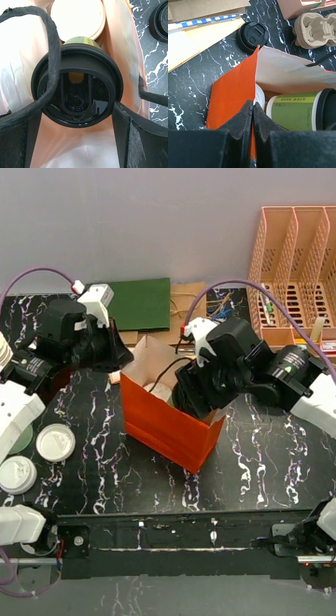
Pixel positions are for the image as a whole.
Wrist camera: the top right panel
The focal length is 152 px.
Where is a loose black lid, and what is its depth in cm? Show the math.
Position in the image: (252, 37)
Opposite edges: (237, 45), (265, 27)
Apparent span = √((265 - 237)² + (45 - 27)²) = 33 px
True span ≈ 9.2 cm
Depth = focal length · true span / apparent span = 152 · 9.2 / 33 = 42.4 cm
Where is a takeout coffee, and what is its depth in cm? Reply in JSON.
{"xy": [298, 112], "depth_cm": 23.3}
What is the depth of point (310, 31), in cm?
51.1
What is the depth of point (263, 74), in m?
0.268
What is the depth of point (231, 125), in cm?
8.4
